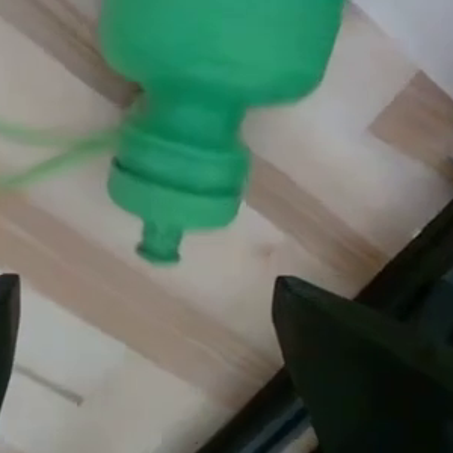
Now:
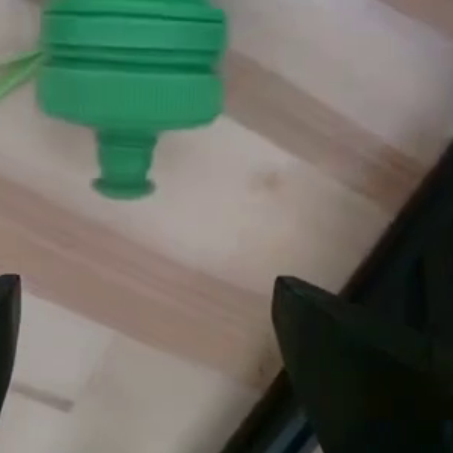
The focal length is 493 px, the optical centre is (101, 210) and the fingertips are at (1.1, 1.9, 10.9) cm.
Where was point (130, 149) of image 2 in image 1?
[167, 234]
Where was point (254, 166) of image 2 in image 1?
[256, 240]
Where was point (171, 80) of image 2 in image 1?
[203, 201]
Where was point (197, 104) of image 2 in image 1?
[217, 218]
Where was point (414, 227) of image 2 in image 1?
[371, 303]
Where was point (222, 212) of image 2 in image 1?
[227, 270]
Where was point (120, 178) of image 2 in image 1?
[157, 251]
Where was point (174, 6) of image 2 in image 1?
[213, 154]
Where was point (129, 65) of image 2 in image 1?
[176, 186]
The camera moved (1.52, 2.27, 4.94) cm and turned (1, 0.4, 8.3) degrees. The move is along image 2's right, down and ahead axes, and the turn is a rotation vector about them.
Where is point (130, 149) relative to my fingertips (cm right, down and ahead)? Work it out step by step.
Same point in image 1: (167, 234)
Lens distortion: small
Corrected for the turn = (167, 234) rotated by (-1, -0.4, -8.3) degrees = (167, 233)
Disparity in y = 233 - 149 = 84 px
Pixels from centre = 233 - 210 = 23 px
Depth = (focal length * move down - pixels from centre * move ahead) / disparity = (493 * 2.27 - 23 * 4.94) / 84 = (1119.11 - 113.62) / 84 = 1005.49 / 84 = 12.0 cm
Right of the camera = (x - centre x) * depth / focal length = (130 - 101) * 12.0 / 493 = 0.7 cm
Down from the camera = (y - centre y) * depth / focal length = (149 - 210) * 12.0 / 493 = -1.5 cm
Offset = (right, down, depth) - fingertips = (0.7, -1.5, 12.0) - (1.1, 1.9, 10.9) = (-0.4, -3.4, 1.1) cm
Between the fingers? no
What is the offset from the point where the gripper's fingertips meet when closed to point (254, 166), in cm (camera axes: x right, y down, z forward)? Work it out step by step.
Same point in image 1: (256, 240)
Lens distortion: small
Corrected for the turn = (256, 240) rotated by (-1, -0.4, -8.3) degrees = (256, 226)
Disparity in y = 226 - 166 = 60 px
Pixels from centre = 226 - 210 = 16 px
Depth = (focal length * move down - pixels from centre * move ahead) / disparity = (493 * 2.27 - 16 * 4.94) / 60 = (1119.11 - 79.04) / 60 = 1040.07 / 60 = 17.3 cm
Right of the camera = (x - centre x) * depth / focal length = (254 - 101) * 17.3 / 493 = 5.4 cm
Down from the camera = (y - centre y) * depth / focal length = (166 - 210) * 17.3 / 493 = -1.5 cm
Offset = (right, down, depth) - fingertips = (5.4, -1.5, 17.3) - (1.1, 1.9, 10.9) = (4.3, -3.4, 6.4) cm
Between the fingers? no
